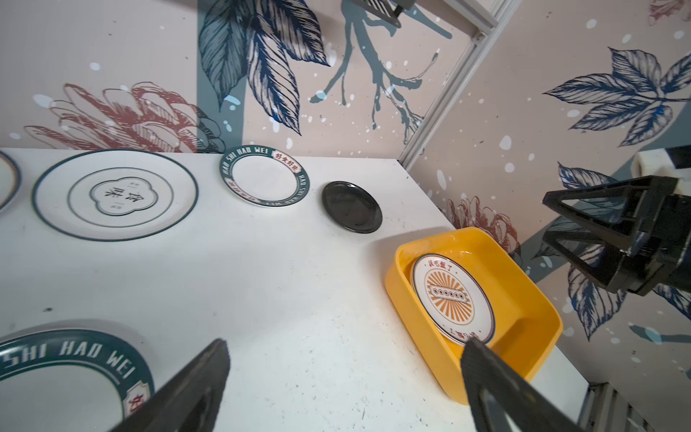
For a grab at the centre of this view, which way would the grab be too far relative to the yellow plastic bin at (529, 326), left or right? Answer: Left.
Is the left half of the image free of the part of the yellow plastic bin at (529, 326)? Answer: Yes.
